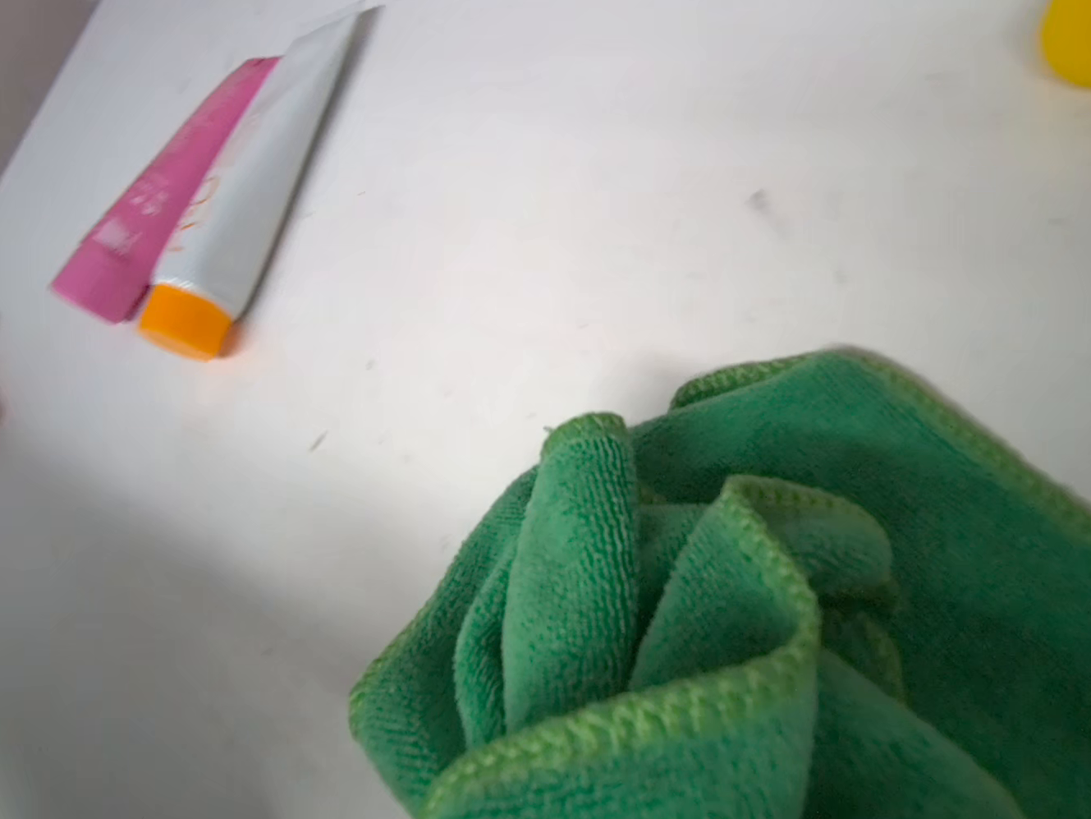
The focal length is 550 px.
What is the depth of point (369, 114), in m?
0.22
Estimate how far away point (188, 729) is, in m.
0.18
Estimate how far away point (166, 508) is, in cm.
20.9
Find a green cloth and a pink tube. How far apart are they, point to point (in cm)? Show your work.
Green cloth: pixel (961, 692), depth ~ 8.7 cm
Pink tube: pixel (102, 278), depth ~ 24.9 cm
Offset in the image plane ~ 29.5 cm
Depth offset = 24.9 - 8.7 = 16.2 cm
Total distance = sqrt(offset in the image plane**2 + depth offset**2) = sqrt(29.5**2 + 16.2**2) = 33.7 cm
